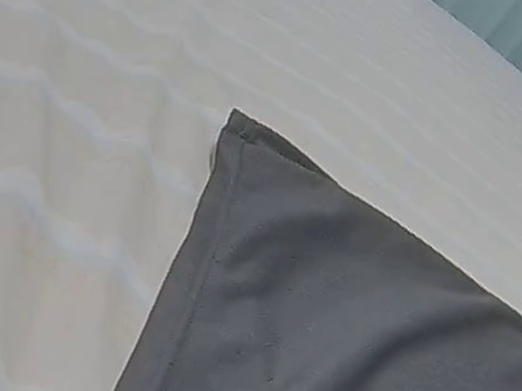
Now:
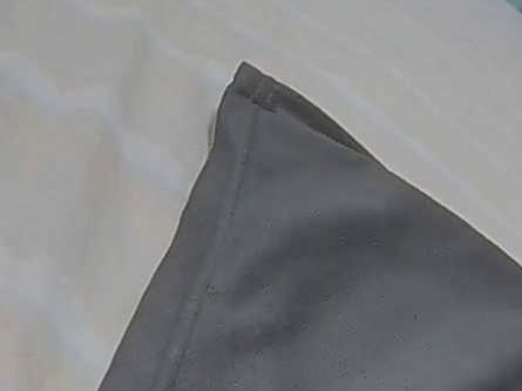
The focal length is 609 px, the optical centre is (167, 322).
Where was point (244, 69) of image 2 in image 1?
[235, 114]
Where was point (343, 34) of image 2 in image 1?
[315, 77]
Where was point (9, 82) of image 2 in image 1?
[78, 124]
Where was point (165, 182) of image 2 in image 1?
[184, 193]
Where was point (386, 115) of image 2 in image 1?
[347, 143]
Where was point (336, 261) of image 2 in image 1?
[300, 246]
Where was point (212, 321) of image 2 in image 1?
[218, 279]
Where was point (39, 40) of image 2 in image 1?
[92, 92]
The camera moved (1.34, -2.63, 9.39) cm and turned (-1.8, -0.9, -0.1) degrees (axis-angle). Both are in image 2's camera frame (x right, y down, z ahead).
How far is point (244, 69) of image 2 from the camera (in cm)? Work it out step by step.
In image 1: (235, 114)
Lens distortion: too large to triangulate
Depth ~ 24.5 cm
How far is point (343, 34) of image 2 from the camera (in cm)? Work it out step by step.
In image 1: (315, 77)
Lens distortion: too large to triangulate
Depth ~ 37.4 cm
